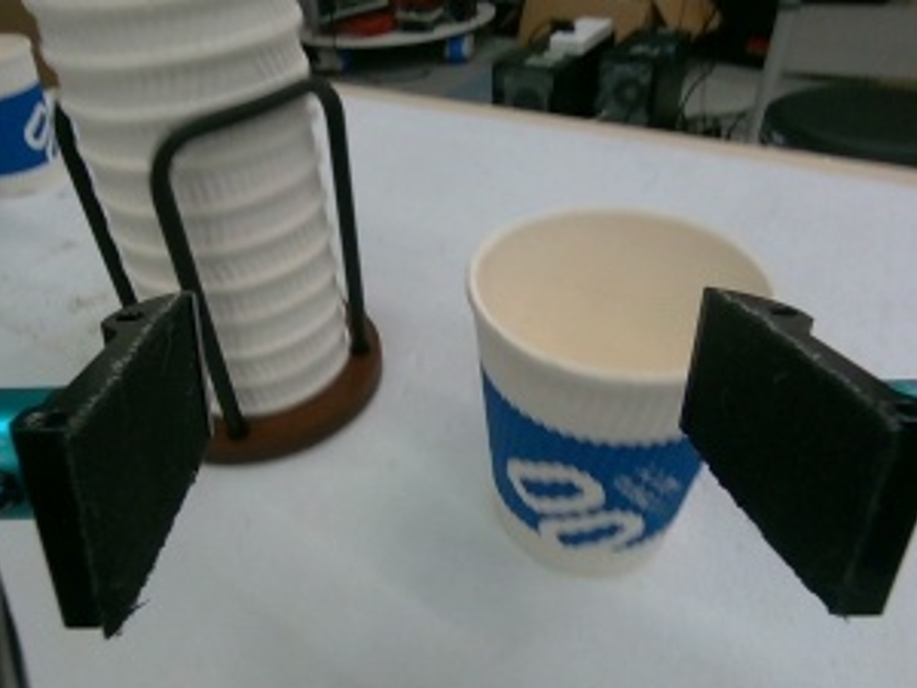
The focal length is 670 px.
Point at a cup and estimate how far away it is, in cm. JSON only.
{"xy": [591, 276], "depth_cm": 20.7}
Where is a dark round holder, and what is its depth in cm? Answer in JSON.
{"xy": [267, 435], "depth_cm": 24.8}
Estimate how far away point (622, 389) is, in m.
0.150
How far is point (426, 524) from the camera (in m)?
0.226
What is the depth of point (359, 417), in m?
0.269
